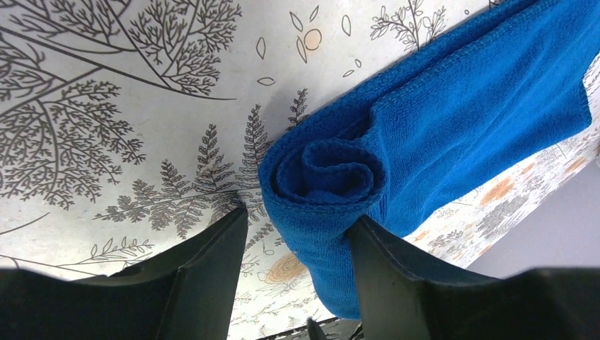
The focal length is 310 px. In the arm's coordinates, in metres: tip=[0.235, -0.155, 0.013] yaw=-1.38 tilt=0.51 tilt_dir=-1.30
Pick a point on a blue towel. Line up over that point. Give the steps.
Blue towel: at (480, 100)
Spot straight below the gripper: (295, 212)
Gap right in the image ≈ 0.113 m
Gap up in the image ≈ 0.029 m
Image right, in the arm's axes = (cos(yaw), sin(yaw)) = (cos(-1.38), sin(-1.38)) = (0.190, -0.982)
Image up, in the arm's axes = (-sin(yaw), cos(yaw)) = (0.982, 0.190)
Move = gap right × image right + gap up × image up = 0.113 × (0.190, -0.982) + 0.029 × (0.982, 0.190) = (0.050, -0.105) m
New position = tip + move = (0.235, -0.155) + (0.050, -0.105) = (0.285, -0.260) m
Distance to move = √(0.050² + (-0.105)²) = 0.116 m
Lined up before the move (within 0.02 m)? 0.116 ≥ 0.02, so no
